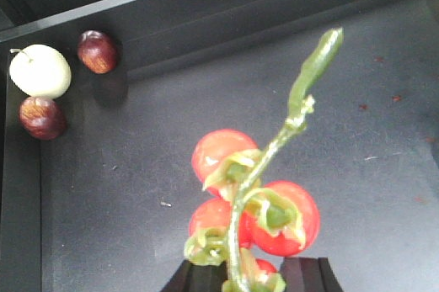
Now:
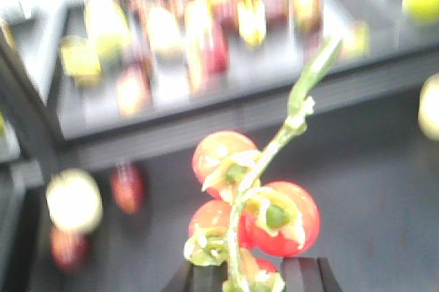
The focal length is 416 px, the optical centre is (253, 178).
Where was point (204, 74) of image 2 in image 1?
out of view
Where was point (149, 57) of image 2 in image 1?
out of view
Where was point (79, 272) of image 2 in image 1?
[55, 140]
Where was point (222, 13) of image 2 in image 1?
out of view
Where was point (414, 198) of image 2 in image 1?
[413, 48]
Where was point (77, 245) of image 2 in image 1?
[48, 111]
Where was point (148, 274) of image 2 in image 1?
[128, 140]
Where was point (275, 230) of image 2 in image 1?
moved
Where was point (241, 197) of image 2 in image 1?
moved
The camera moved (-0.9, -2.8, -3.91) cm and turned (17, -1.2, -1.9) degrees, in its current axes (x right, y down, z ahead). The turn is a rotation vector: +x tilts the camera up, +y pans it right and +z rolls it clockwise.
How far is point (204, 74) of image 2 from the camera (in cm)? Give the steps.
In image 1: out of view, so can't triangulate
Estimated depth ≈ 91.9 cm
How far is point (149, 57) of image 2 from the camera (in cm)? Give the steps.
In image 1: out of view, so can't triangulate
Estimated depth ≈ 107.7 cm
